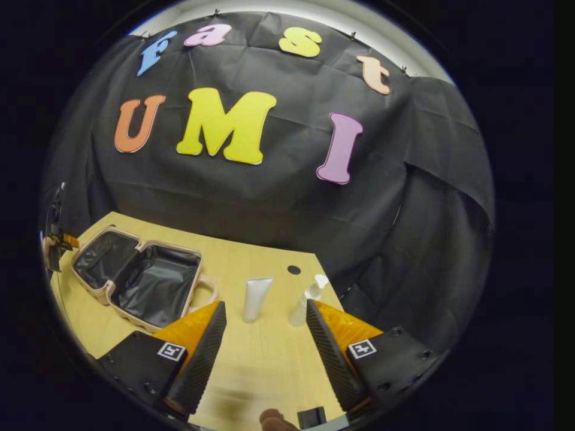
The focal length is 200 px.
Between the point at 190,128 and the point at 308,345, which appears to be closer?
the point at 308,345

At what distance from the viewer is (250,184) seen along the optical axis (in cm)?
73.7

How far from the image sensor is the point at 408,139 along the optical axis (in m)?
0.790

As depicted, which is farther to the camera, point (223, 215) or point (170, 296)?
point (223, 215)

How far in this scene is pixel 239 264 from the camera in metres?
0.697

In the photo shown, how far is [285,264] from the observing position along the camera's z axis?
78.5 cm

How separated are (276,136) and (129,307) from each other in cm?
77.6

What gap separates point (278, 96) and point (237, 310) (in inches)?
33.17

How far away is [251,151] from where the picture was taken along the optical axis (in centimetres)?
69.4

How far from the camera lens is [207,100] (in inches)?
23.41

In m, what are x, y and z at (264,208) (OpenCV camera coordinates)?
(-0.091, -0.034, 0.790)

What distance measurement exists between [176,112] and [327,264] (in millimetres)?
1071

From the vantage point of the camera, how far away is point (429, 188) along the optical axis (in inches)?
30.74

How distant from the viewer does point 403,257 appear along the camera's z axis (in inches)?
34.44

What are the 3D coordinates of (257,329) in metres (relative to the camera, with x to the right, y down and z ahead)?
(-0.071, 0.343, 0.438)

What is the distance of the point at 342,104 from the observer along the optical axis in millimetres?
661

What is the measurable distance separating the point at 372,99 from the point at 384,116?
10.2 centimetres

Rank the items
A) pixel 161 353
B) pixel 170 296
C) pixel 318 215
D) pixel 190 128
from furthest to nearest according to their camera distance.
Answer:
pixel 318 215
pixel 190 128
pixel 170 296
pixel 161 353

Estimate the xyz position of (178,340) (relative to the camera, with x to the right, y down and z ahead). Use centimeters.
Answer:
(-5.6, 7.4, 7.1)

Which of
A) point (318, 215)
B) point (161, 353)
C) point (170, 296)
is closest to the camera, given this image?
point (161, 353)

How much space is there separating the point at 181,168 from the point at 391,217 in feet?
3.334

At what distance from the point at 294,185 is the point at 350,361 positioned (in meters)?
0.737

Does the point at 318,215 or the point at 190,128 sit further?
the point at 318,215
